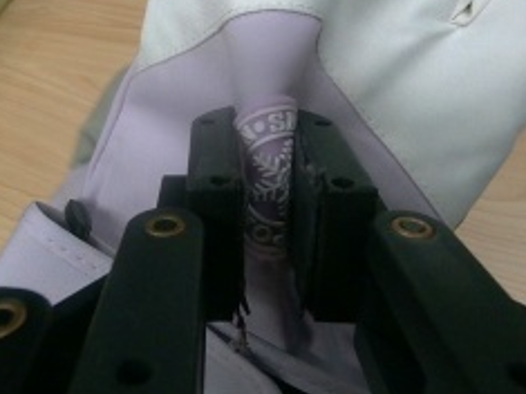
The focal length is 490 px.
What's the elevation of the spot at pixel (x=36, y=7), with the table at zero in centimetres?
0.0
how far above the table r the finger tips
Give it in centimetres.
17.1
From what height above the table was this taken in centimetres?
26.9
